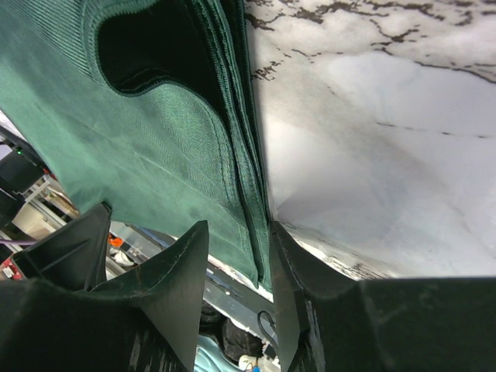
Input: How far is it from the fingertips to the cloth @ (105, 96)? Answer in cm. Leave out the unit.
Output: 9.7
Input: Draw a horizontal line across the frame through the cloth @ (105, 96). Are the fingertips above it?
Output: no
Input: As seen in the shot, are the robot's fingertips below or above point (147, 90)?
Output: below
